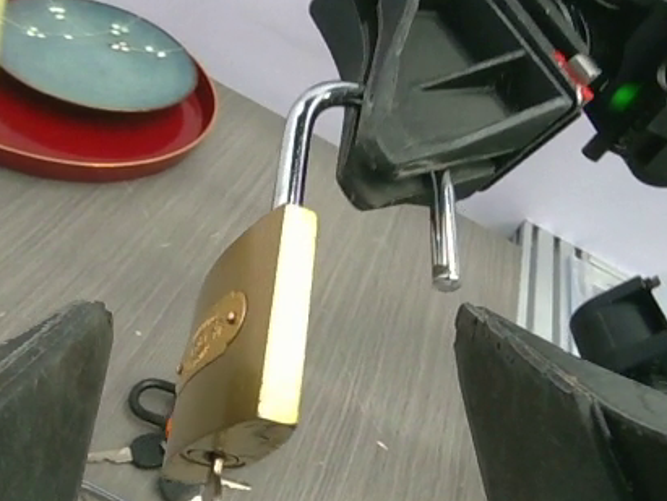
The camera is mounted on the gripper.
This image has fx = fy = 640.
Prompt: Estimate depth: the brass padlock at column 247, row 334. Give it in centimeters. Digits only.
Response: 13.0

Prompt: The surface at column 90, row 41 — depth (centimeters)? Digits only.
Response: 66.2

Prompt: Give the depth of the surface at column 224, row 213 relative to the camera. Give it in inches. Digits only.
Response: 22.7

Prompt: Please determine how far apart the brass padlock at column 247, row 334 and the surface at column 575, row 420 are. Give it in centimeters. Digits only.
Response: 6.5

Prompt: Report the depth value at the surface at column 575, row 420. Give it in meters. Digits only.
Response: 0.091

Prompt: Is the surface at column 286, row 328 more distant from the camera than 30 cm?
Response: no

